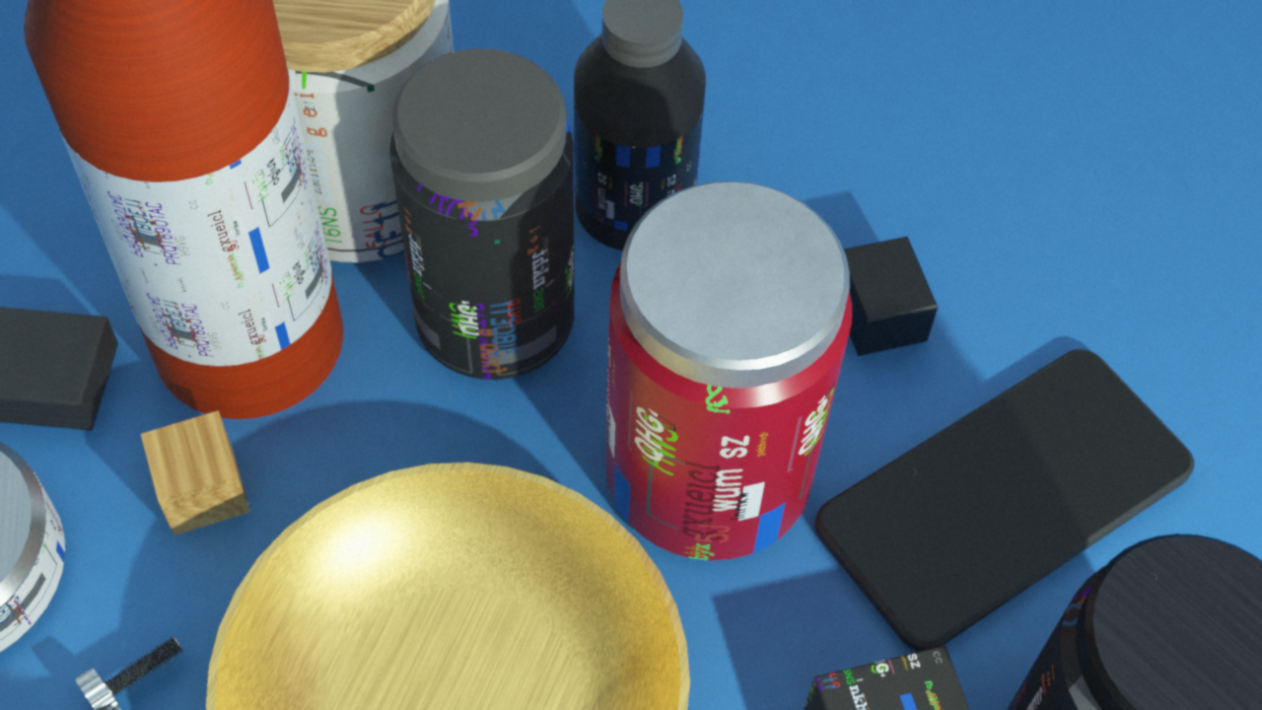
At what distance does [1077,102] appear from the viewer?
0.762 meters

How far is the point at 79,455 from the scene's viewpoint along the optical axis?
0.655 m

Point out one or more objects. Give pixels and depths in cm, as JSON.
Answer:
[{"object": "block", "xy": [195, 472], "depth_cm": 61.9}, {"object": "bottle", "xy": [635, 116], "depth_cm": 64.2}]

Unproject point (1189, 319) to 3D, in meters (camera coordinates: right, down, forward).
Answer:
(0.230, -0.015, 0.701)

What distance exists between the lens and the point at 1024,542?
635 millimetres

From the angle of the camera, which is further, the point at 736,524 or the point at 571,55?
the point at 571,55

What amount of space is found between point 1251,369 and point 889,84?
201 millimetres

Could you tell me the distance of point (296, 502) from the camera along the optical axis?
2.120ft

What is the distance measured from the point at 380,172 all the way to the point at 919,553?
25.0 centimetres

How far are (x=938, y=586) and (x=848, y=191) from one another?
0.189 metres

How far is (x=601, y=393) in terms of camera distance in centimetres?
67.5

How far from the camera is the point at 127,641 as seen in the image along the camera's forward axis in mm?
615

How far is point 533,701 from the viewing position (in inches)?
23.71

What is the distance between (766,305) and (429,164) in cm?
12.5

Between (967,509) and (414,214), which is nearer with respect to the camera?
(414,214)

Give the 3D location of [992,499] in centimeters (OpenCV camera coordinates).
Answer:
(13.7, 5.5, 64.5)

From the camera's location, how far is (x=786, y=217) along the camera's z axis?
55.2cm

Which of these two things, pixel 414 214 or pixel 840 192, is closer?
pixel 414 214
